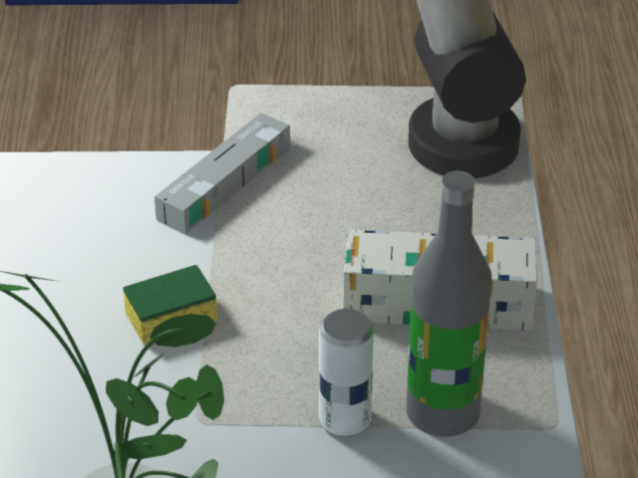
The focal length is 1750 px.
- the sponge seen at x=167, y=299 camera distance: 1.9 metres
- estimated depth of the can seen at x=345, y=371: 1.7 metres
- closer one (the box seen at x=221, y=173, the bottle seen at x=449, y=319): the bottle
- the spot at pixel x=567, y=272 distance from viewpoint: 3.0 metres
